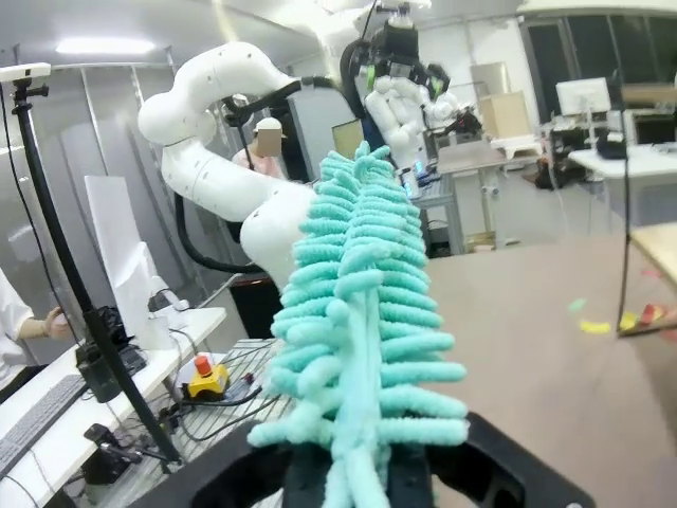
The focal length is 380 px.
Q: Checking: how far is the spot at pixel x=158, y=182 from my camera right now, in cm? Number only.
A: 355.5
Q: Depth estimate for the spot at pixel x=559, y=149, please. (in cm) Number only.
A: 422.3
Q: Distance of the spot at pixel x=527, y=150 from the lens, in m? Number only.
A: 1.734
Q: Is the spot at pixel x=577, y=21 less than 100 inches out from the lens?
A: No.
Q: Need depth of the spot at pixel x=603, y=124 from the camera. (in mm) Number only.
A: 3948
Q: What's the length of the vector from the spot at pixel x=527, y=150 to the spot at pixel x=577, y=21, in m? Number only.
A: 5.145
